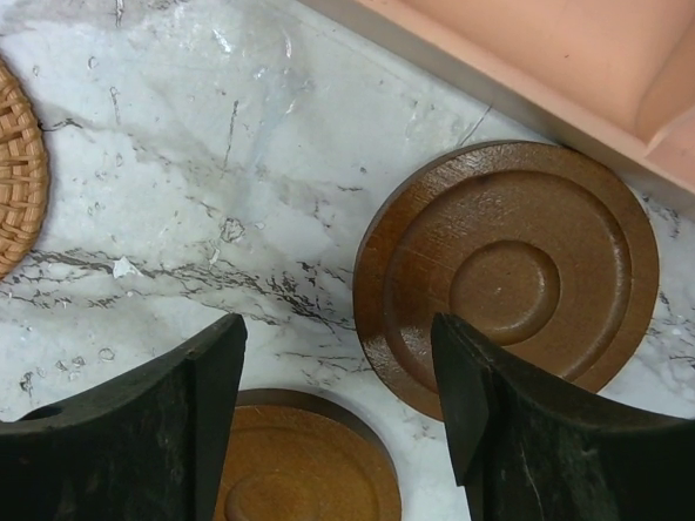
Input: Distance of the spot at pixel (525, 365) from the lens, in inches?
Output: About 3.8 inches
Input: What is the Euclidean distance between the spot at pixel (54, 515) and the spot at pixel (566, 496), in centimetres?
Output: About 6.6 centimetres
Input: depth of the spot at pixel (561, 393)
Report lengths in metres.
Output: About 0.081 metres
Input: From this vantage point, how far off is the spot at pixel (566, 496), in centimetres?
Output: About 6.0 centimetres
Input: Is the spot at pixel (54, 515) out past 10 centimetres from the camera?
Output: Nope
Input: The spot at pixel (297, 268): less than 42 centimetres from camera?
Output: Yep
